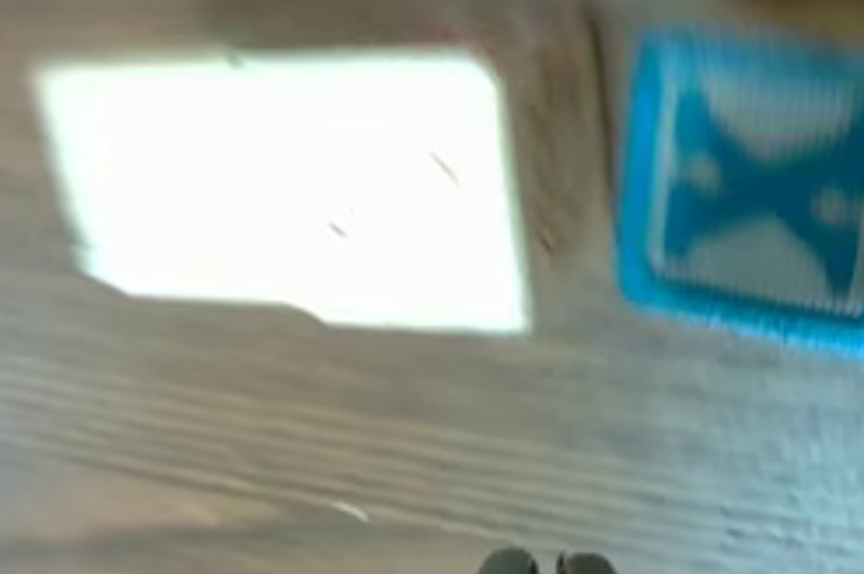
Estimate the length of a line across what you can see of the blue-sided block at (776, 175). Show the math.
Actual size ≈ 2.9 cm
Opposite edges: (750, 329), (800, 43)
Size in the image = √((800 - 750)² + (329 - 43)²) = 290 px
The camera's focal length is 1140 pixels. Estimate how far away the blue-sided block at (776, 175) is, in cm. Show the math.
Depth = focal length × actual size / size in the image = 1140 × 2.9 / 290 = 11.4 cm
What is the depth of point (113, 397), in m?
0.200
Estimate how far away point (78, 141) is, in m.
0.143
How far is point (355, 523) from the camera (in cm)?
18.8
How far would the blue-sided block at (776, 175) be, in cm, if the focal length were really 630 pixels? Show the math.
Depth = focal length × actual size / size in the image = 630 × 2.9 / 290 = 6.3 cm
